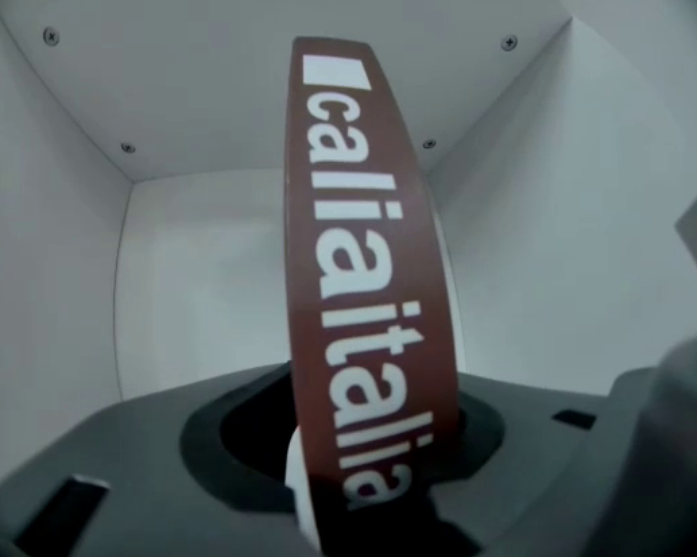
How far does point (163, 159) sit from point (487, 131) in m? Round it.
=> 0.32 m
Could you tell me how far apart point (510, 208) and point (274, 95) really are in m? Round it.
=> 0.21 m
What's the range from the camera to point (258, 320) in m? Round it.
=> 0.17 m
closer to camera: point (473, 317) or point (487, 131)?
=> point (487, 131)
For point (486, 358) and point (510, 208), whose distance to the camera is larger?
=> point (486, 358)
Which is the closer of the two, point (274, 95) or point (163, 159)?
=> point (274, 95)
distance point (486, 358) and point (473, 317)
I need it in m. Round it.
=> 0.05 m
